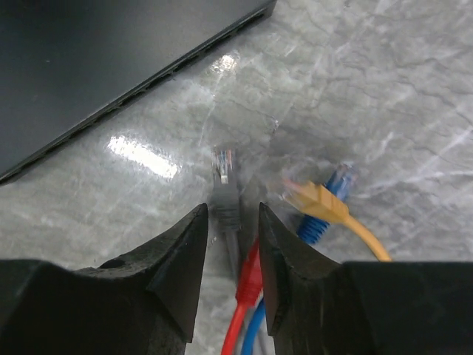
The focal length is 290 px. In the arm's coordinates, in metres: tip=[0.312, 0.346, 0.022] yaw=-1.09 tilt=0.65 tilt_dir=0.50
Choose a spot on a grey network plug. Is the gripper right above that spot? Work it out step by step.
Grey network plug: pixel (225, 188)
Going straight down, the gripper lands at: (231, 211)
Error right in the picture ~ -0.003 m
Error up in the picture ~ 0.012 m
Picture right, in the arm's axes = (cos(yaw), sin(yaw)) = (cos(-1.09), sin(-1.09)) = (0.462, -0.887)
Picture up, in the arm's axes = (-sin(yaw), cos(yaw)) = (0.887, 0.462)
Move = error right * picture right + error up * picture up = -0.003 * (0.462, -0.887) + 0.012 * (0.887, 0.462) = (0.009, 0.008) m
Goal = tip + move = (0.312, 0.346) + (0.009, 0.008) = (0.321, 0.354) m
Length of the move = sqrt(0.009**2 + 0.008**2) = 0.012 m
Lined up (within 0.02 m)? 0.012 < 0.02, so yes
